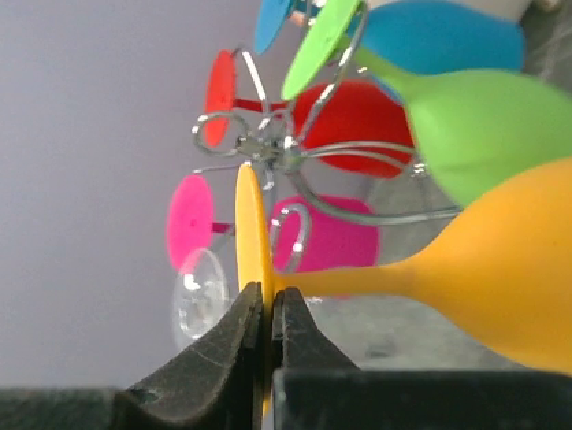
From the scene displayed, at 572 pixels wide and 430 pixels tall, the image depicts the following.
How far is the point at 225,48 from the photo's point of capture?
0.758 m

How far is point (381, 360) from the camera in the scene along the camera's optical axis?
692mm

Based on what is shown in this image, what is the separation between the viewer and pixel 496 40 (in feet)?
1.155

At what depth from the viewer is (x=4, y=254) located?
0.660m

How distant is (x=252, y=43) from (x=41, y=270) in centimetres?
41.9

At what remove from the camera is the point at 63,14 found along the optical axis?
0.672 meters

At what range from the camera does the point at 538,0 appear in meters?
0.584

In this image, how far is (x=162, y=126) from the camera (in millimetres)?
730

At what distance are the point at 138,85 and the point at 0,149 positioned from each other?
0.613 feet

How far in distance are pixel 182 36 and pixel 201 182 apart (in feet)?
1.351

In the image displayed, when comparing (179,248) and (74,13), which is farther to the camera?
(74,13)

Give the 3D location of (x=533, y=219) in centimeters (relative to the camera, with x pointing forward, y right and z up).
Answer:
(15.9, 7.4, -0.1)

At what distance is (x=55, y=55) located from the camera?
671mm

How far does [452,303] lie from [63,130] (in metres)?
0.625

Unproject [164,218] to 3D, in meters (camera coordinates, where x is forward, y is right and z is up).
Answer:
(0.739, -0.165, -0.005)

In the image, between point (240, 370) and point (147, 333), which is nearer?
point (240, 370)

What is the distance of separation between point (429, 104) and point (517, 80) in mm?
46

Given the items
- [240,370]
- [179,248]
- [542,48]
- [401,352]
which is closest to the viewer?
[240,370]

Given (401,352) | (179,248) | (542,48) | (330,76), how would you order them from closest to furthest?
(179,248) < (330,76) < (542,48) < (401,352)

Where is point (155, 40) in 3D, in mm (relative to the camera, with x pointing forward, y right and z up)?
(720, -173, 230)

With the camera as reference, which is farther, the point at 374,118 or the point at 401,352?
the point at 401,352

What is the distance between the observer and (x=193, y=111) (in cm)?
74.7

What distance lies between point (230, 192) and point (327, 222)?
353 millimetres
